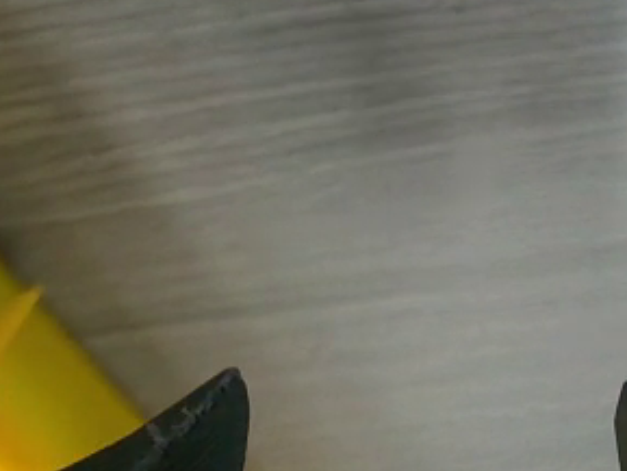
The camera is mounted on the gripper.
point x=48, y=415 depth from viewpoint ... 209 mm
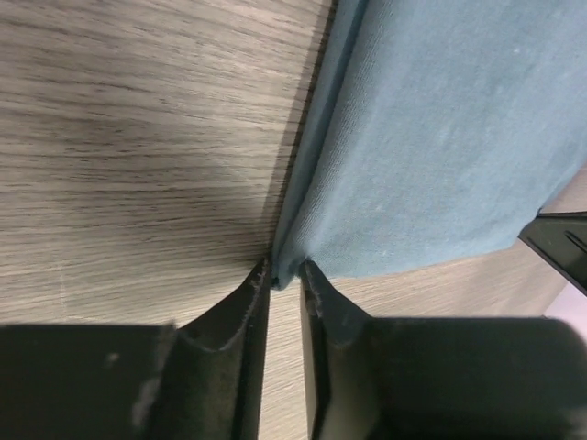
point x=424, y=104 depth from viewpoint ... 145 mm
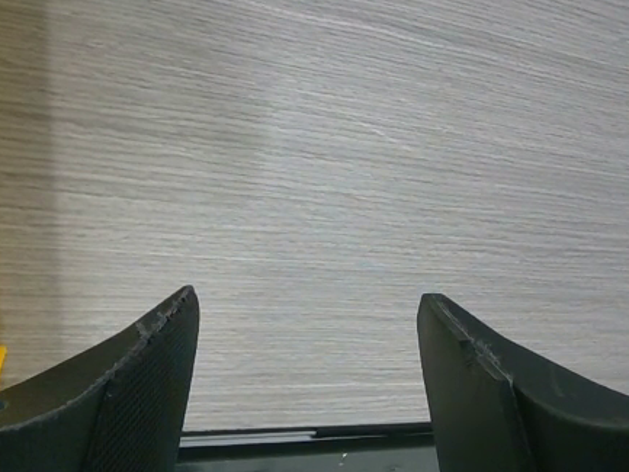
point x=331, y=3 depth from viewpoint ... 251 mm
